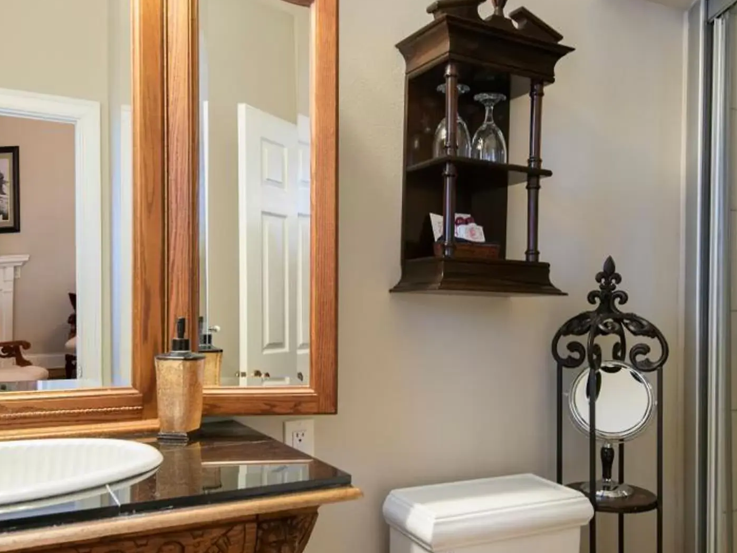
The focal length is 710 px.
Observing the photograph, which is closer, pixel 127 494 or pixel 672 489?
pixel 127 494

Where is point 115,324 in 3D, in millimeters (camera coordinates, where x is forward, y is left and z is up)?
(1348, 470, -92)

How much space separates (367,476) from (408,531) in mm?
187

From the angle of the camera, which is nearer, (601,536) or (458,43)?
(458,43)

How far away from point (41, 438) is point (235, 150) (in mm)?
649

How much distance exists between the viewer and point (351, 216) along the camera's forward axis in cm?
166

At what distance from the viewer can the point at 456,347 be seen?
1784 mm

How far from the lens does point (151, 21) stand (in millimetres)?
1386

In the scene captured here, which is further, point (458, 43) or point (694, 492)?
point (694, 492)

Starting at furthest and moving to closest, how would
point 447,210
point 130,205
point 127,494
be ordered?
1. point 447,210
2. point 130,205
3. point 127,494

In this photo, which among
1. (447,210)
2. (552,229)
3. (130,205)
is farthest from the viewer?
(552,229)

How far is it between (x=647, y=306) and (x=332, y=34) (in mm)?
1231

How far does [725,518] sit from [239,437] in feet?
4.54

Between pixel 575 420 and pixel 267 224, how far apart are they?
0.98m

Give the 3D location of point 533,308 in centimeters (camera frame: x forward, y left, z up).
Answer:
(190, -45, -9)

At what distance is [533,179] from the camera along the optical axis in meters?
1.71

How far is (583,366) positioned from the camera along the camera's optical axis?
187cm

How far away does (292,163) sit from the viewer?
4.89 feet

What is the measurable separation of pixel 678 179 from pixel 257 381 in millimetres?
1454

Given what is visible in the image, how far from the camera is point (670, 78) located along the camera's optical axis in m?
2.12

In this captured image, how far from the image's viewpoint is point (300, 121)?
4.91ft

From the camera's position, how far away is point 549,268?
5.89 feet

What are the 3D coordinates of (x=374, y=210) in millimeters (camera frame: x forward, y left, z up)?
(1690, -19, 154)
